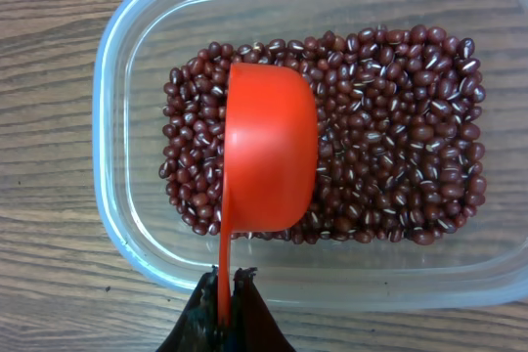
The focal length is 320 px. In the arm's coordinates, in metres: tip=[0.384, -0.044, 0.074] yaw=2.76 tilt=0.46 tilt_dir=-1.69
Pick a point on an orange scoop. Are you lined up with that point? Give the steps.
Orange scoop: pixel (270, 141)
Going straight down, the gripper lands at: (253, 239)
Error right in the image: about 0.010 m
Error up in the image: about 0.044 m
Image right, in the arm's axes = (cos(yaw), sin(yaw)) = (cos(2.76), sin(2.76)) = (-0.928, 0.372)
Image up, in the arm's axes = (-sin(yaw), cos(yaw)) = (-0.372, -0.928)
Move = error right * image right + error up * image up = 0.010 * (-0.928, 0.372) + 0.044 * (-0.372, -0.928) = (-0.026, -0.037) m
Target = tip + move = (0.384, -0.044) + (-0.026, -0.037) = (0.358, -0.081) m
Length of the move = sqrt((-0.026)^2 + (-0.037)^2) = 0.045 m
Lined up (within 0.02 m)? 0.045 >= 0.02, so no
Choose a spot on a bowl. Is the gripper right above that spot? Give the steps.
Bowl: pixel (483, 267)
Going straight down, the gripper lands at: (253, 239)
Error right in the image: about 0.116 m
Error up in the image: about -0.010 m
Image right, in the arm's axes = (cos(yaw), sin(yaw)) = (cos(2.76), sin(2.76)) = (-0.928, 0.372)
Image up, in the arm's axes = (-sin(yaw), cos(yaw)) = (-0.372, -0.928)
Move = error right * image right + error up * image up = 0.116 * (-0.928, 0.372) + (-0.010) * (-0.372, -0.928) = (-0.104, 0.052) m
Target = tip + move = (0.384, -0.044) + (-0.104, 0.052) = (0.280, 0.008) m
Length of the move = sqrt((-0.104)^2 + 0.052^2) = 0.116 m
Lined up (within 0.02 m)? 0.116 >= 0.02, so no
